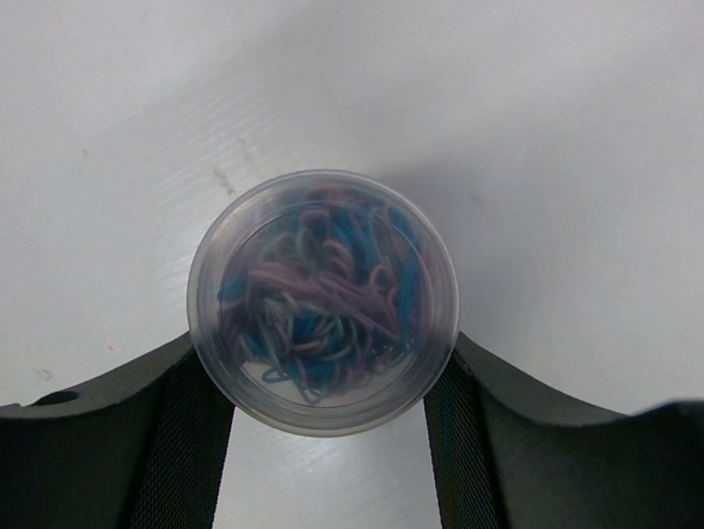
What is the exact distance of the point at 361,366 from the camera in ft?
0.33

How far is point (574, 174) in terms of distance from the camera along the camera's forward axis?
218mm

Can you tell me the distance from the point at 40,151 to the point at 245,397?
189 mm

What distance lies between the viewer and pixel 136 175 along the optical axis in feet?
0.71

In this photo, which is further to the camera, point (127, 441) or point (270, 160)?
point (270, 160)

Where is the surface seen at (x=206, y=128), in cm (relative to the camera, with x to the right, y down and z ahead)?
(-6.8, -6.3, 21.7)

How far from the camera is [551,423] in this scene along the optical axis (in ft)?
0.20

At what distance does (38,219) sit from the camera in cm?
21.9

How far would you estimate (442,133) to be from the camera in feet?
0.71

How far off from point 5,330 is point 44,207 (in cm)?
6.3

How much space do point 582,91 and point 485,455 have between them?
199 mm

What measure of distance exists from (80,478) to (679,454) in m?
0.07

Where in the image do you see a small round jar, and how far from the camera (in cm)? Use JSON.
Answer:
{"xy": [323, 302], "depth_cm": 9.7}

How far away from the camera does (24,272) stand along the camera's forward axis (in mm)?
221

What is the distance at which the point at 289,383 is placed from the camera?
0.10 meters

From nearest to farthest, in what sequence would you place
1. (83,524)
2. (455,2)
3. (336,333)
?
(83,524) → (336,333) → (455,2)

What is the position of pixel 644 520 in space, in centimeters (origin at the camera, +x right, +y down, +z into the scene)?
(2.5, 2.2, 4.1)

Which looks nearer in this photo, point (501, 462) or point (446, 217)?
point (501, 462)
